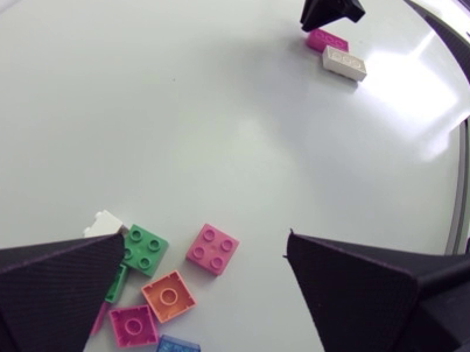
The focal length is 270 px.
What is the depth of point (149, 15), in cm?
34.4
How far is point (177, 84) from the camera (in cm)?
28.7
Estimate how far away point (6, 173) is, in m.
0.230
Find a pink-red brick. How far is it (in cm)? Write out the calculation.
Position in the image: (212, 248)
Edges: (201, 267), (222, 232)
Span in pixels = √((222 − 201)² + (267 − 232)²) = 41 px
Physical span ≈ 3.2 cm
Distance = focal length × physical span ÷ span in pixels = 270 × 3.2 ÷ 41 = 21.1 cm
